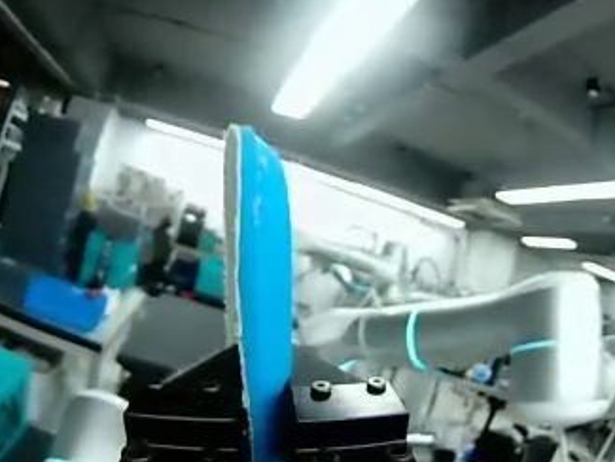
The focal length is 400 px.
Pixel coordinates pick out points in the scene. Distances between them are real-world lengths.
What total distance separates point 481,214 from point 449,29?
3.31m

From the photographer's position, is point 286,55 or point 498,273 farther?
point 498,273

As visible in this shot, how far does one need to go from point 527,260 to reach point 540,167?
226.9 cm

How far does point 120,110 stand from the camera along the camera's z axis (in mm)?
4489

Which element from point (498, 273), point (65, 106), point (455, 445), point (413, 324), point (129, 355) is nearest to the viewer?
point (413, 324)

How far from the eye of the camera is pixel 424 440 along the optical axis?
187.7 centimetres

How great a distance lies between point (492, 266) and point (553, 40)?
420.2 cm

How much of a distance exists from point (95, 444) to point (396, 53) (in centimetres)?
320.5

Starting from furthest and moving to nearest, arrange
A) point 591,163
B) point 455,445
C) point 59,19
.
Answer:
point 591,163, point 59,19, point 455,445

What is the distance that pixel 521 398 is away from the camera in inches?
14.93

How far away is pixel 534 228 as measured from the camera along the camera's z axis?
5.43 meters

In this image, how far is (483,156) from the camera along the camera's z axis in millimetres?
4093

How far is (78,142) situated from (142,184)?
2.88m

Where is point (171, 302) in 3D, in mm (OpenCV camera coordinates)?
(-818, 441, 2312)

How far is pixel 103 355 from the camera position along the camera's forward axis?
1.22m

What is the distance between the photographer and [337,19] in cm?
182.6

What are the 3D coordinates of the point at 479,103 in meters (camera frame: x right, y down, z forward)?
(1.530, -1.079, 3.149)

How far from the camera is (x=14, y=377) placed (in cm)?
51.4

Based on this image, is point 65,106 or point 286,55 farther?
point 65,106

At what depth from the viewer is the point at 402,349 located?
0.57 metres

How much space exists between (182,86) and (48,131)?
3.24 meters

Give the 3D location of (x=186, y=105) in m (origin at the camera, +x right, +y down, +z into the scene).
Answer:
(-1.441, -1.511, 4.492)

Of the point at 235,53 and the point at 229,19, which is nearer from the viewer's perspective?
the point at 229,19
